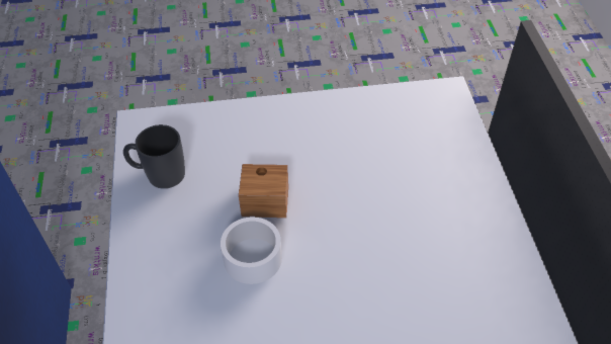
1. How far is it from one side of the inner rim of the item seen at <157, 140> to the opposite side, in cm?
7
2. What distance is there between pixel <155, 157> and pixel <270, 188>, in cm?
19
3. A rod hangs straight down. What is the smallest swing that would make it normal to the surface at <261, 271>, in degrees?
90
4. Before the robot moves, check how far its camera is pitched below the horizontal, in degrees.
50
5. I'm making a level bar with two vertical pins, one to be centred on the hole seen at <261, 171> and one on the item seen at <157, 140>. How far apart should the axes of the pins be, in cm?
17
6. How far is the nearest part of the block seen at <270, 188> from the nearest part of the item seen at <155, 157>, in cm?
10
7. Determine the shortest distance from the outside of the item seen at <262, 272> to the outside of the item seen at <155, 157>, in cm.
15
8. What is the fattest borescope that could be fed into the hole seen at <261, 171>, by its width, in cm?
2
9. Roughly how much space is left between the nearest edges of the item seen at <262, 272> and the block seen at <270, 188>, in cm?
3
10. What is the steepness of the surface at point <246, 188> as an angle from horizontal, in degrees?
0
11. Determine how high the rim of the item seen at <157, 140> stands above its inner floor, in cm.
8
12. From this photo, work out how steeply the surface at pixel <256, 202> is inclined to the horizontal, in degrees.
90
